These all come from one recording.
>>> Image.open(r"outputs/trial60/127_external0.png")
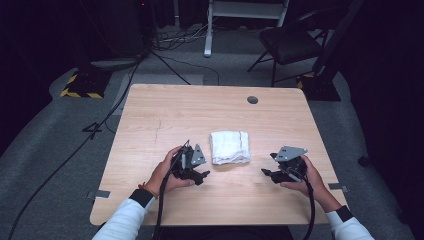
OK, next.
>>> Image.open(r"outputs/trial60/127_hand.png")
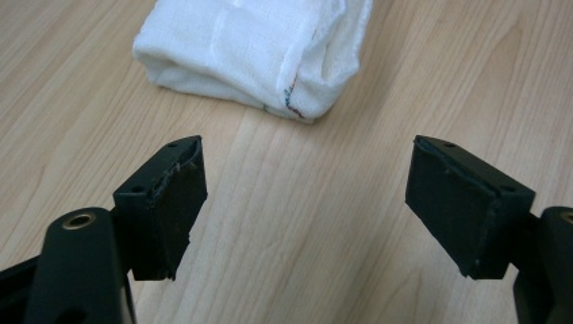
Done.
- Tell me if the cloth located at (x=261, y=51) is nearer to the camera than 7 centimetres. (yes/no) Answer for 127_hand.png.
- No
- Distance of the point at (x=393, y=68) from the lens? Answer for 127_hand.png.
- 16.7 centimetres
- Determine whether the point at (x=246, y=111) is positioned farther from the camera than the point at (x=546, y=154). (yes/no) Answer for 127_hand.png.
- Yes
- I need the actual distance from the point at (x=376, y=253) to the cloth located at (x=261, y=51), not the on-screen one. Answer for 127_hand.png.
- 11.7 centimetres
